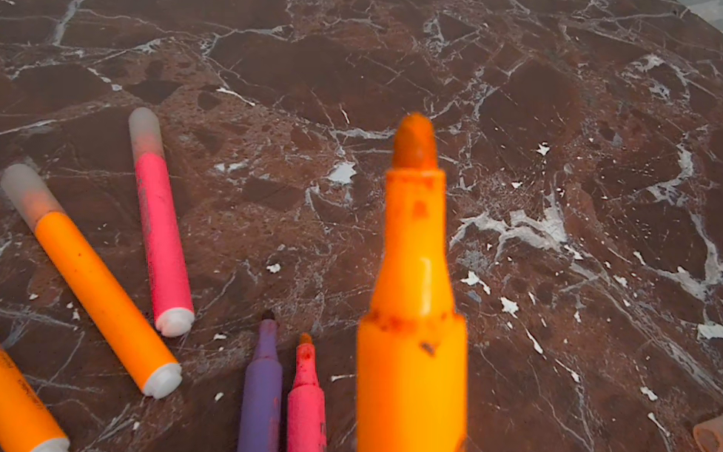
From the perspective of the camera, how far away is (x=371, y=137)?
13.19 inches

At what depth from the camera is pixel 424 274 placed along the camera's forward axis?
63 millimetres

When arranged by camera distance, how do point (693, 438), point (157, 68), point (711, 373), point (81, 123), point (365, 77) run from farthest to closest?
point (365, 77)
point (157, 68)
point (81, 123)
point (711, 373)
point (693, 438)

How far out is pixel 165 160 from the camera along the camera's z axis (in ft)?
0.963

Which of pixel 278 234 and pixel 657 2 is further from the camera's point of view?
pixel 657 2

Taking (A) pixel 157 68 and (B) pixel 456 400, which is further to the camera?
(A) pixel 157 68

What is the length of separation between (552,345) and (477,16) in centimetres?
33.0

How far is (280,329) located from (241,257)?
0.043m

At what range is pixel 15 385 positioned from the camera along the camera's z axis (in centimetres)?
19.9

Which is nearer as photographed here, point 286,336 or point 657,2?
point 286,336

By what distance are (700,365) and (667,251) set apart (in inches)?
3.09

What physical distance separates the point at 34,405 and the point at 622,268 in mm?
301

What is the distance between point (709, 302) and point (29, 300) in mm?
364

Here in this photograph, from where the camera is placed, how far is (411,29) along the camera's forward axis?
0.432m

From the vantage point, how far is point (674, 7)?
58.6cm

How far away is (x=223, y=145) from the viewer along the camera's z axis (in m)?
0.308

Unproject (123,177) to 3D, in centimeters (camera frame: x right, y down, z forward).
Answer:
(-12.5, -2.5, 28.1)

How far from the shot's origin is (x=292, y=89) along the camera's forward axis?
1.155ft

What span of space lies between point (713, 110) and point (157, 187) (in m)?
0.484

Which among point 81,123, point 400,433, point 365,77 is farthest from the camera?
point 365,77

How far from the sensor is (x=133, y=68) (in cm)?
33.7

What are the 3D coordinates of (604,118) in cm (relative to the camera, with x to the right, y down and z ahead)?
(20.7, -8.5, 40.0)

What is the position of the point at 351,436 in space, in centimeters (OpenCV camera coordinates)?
(-0.3, 8.3, 21.6)
